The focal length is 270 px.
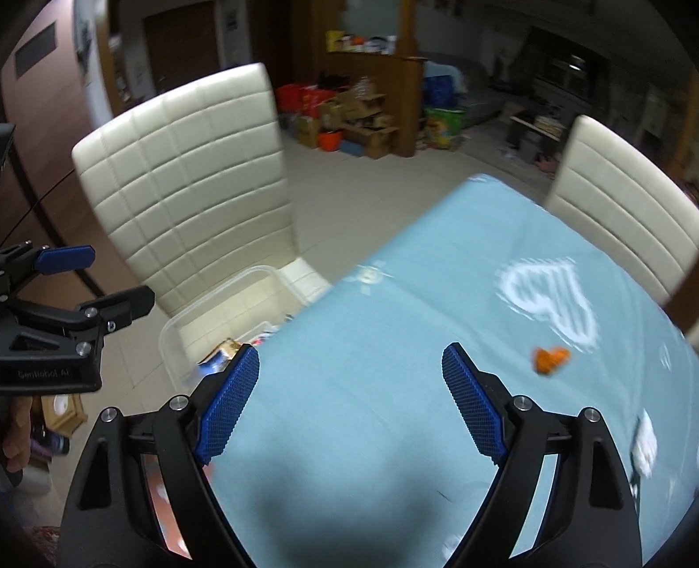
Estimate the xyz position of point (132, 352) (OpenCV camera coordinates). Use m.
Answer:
(-1.062, 0.339, 0.988)

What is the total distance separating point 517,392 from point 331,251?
123.8 cm

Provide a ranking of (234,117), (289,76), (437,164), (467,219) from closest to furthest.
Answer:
(467,219) → (234,117) → (437,164) → (289,76)

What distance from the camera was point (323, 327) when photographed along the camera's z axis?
0.838ft

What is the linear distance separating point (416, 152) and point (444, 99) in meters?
0.64

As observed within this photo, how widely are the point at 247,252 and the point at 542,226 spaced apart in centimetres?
60.4

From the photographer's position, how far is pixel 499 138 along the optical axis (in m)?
2.62

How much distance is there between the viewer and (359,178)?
1.83 meters

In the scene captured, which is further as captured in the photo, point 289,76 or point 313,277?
point 289,76

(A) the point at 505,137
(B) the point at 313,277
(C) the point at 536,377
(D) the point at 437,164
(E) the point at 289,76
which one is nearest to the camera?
(C) the point at 536,377

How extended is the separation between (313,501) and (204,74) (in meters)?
4.35

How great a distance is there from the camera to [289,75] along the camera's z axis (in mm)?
2442

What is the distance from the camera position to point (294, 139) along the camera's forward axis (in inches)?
89.73

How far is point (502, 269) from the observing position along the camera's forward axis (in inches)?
11.80

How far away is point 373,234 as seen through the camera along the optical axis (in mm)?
1464

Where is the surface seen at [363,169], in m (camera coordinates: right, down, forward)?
(0.107, -0.865, 1.924)

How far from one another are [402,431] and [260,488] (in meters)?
0.12

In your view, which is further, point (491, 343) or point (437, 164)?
point (437, 164)

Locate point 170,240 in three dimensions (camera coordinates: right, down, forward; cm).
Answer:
(-35.2, -8.5, 44.5)

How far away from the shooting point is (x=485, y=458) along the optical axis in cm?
17.3

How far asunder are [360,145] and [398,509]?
7.376 ft

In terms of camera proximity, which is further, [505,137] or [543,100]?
[543,100]

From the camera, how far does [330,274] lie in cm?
129.6
